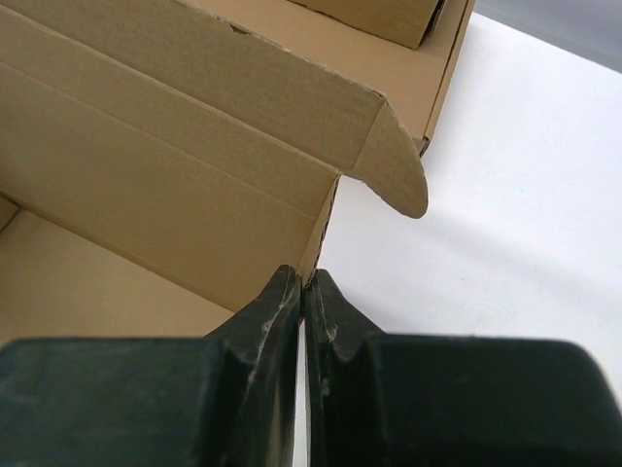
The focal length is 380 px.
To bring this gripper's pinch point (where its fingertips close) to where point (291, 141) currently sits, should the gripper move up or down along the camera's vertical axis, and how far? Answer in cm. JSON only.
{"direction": "up", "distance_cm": 4.7}

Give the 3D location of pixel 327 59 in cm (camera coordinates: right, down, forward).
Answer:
(1.2, -11.1, 24.8)

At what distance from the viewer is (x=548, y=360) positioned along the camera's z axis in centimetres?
3.3

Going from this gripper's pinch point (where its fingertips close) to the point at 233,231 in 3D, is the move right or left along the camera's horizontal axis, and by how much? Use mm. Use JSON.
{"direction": "left", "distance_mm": 31}

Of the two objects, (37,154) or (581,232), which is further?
(581,232)

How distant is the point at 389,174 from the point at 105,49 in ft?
0.331

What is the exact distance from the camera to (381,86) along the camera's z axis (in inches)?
9.64

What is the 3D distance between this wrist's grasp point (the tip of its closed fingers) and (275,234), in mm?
25

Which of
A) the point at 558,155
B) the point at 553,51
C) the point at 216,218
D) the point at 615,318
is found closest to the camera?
the point at 216,218

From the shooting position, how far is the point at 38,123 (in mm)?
168

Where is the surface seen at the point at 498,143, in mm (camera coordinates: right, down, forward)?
(156, -71, 312)

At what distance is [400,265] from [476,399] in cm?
24.5

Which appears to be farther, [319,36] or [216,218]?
[319,36]

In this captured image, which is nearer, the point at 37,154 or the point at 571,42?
the point at 37,154

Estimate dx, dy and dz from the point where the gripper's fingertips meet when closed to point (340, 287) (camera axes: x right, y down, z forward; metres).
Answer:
(0.025, 0.020, 0.112)

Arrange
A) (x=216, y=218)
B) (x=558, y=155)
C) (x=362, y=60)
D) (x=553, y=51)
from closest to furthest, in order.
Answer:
(x=216, y=218), (x=362, y=60), (x=558, y=155), (x=553, y=51)

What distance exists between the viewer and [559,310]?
0.883ft

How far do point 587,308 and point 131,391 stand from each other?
0.325 meters

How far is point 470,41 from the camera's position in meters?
0.346

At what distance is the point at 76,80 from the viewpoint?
139 millimetres

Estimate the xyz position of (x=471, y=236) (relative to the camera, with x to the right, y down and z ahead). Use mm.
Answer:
(121, 5, 282)

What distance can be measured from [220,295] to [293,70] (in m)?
0.162

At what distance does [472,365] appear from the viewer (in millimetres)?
33

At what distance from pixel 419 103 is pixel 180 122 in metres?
0.164

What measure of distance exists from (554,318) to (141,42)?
0.972ft

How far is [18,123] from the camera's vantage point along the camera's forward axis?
0.174 metres

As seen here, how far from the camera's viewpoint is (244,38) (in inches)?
4.16
